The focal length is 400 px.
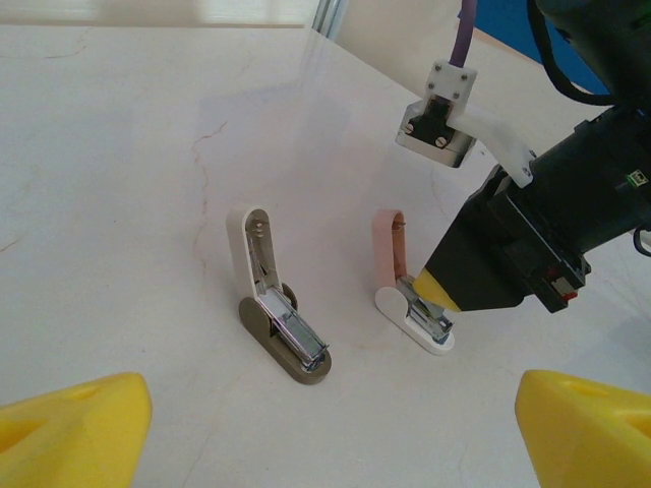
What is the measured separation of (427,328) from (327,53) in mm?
567

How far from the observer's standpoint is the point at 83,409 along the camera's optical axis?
0.240 ft

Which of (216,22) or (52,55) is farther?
(216,22)

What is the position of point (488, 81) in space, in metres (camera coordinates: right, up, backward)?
(0.279, 0.277, -0.680)

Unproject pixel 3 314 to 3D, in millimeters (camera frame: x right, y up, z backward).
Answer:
(-166, -37, -204)

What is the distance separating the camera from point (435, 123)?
0.21m

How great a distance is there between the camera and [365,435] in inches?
8.88

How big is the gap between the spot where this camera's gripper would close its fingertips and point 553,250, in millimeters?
143

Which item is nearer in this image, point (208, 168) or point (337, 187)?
point (208, 168)

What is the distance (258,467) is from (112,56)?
17.24 inches

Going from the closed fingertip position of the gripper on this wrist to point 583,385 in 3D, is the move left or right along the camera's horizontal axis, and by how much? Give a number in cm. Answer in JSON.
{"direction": "right", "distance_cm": 5.1}

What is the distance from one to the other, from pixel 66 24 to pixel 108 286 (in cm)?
38.7

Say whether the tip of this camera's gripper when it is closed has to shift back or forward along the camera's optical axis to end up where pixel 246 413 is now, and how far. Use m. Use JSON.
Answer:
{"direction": "forward", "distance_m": 0.118}

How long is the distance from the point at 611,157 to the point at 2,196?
1.135 ft

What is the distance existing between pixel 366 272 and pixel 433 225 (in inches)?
4.95

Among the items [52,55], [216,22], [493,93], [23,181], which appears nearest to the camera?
[23,181]

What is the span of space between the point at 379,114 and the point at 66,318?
1.581 ft

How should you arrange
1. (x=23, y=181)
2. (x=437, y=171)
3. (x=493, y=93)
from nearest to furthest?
(x=23, y=181), (x=437, y=171), (x=493, y=93)

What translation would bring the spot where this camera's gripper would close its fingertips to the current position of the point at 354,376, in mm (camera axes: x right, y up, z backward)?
(16, -49, -158)

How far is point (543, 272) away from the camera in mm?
194

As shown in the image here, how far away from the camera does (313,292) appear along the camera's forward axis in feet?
0.95

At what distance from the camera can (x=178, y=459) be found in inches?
7.31

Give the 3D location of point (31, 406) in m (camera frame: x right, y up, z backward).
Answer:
(-0.056, -0.031, -0.075)

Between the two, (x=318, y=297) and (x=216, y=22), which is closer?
(x=318, y=297)

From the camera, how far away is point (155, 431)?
0.19 m

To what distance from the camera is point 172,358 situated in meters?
0.22

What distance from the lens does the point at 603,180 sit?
0.596 feet
